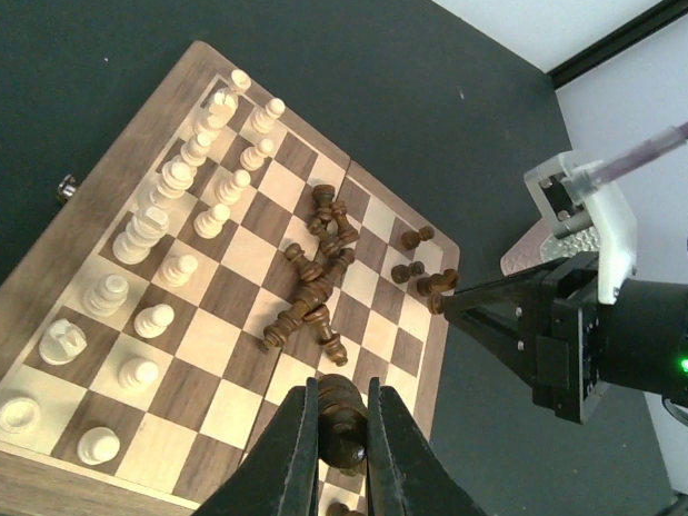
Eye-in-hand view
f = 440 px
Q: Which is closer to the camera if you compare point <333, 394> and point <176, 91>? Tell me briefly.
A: Depth-wise, of point <333, 394> and point <176, 91>, the nearer is point <333, 394>.
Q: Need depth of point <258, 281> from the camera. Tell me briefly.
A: The range from the camera to point <258, 281> is 0.278 m.
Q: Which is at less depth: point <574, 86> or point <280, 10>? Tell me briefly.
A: Of the two, point <574, 86> and point <280, 10>, the one nearest the camera is point <280, 10>.
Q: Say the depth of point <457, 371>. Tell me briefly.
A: From the viewpoint of this photo, point <457, 371> is 0.406 m away.
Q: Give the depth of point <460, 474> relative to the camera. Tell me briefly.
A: The depth of point <460, 474> is 0.373 m.
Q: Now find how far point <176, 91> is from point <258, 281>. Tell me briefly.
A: From point <258, 281> to point <176, 91> it is 0.135 m.
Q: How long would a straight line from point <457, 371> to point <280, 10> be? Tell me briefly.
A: From point <457, 371> to point <280, 10> it is 0.373 m.
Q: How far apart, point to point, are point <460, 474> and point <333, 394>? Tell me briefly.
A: The 3D distance between point <460, 474> and point <333, 394> comes to 0.328 m.
